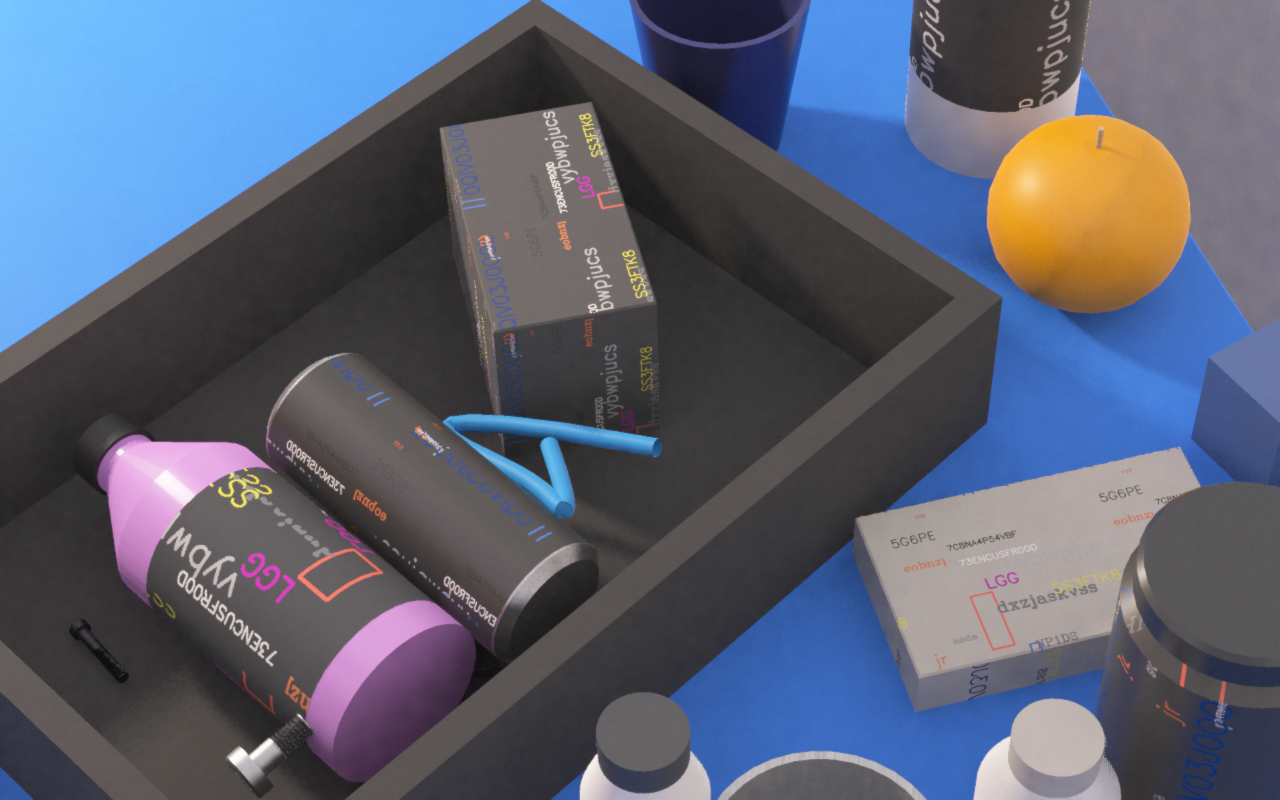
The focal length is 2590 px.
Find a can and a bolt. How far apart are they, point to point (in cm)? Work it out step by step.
Can: pixel (430, 504), depth ≈ 93.5 cm
Bolt: pixel (268, 756), depth ≈ 90.1 cm
Difference across the image ≈ 10.1 cm
Depth difference = 93.5 - 90.1 = 3.4 cm
Straight-line distance = √(difference across the image² + depth difference²) = √(10.1² + 3.4²) = 10.7 cm
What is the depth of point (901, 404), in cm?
98.6
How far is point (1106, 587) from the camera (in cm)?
97.4
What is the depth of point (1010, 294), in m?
1.106
